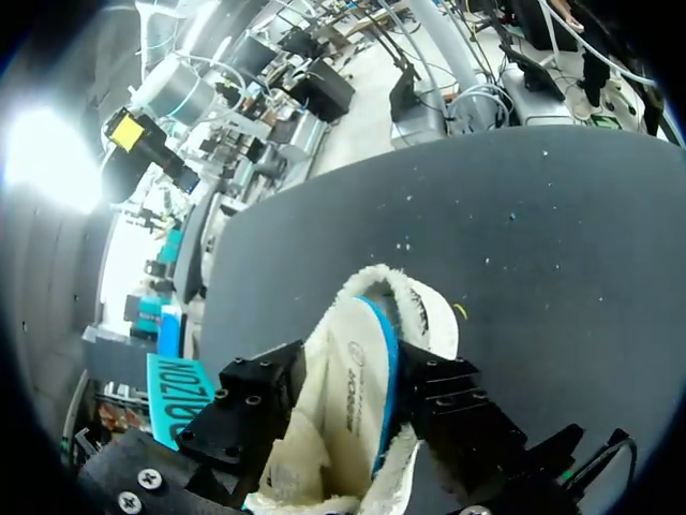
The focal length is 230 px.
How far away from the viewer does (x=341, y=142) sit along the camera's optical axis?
1.641m

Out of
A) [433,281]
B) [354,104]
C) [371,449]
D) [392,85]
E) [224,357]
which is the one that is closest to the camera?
[371,449]

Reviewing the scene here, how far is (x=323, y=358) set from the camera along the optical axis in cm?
13.0

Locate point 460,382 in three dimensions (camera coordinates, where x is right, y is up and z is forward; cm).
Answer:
(4.4, -4.7, 7.3)

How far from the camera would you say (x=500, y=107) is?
1.854ft

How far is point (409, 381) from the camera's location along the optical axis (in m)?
0.084

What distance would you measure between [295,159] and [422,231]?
6.200 ft

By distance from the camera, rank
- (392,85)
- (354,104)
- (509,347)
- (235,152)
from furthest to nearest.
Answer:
(235,152)
(354,104)
(392,85)
(509,347)

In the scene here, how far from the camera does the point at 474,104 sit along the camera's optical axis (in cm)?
63.2

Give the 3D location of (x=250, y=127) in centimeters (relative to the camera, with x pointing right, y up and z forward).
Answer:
(-87.4, 120.8, 160.5)

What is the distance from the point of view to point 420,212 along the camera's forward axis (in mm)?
173

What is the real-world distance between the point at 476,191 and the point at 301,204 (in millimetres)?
224

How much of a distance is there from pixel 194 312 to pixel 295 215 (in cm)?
109.1

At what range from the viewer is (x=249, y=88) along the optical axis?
1544 millimetres

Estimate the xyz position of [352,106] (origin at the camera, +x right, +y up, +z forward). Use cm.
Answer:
(2.8, 146.5, 175.4)

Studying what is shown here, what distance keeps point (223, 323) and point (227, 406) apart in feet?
1.300

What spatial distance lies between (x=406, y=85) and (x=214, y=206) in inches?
42.78

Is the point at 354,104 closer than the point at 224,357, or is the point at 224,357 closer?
the point at 224,357

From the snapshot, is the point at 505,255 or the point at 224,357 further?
the point at 224,357

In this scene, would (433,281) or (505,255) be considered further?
(433,281)

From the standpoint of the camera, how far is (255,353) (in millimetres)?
282

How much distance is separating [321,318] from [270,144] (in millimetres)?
2236

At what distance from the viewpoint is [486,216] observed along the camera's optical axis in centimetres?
13.6
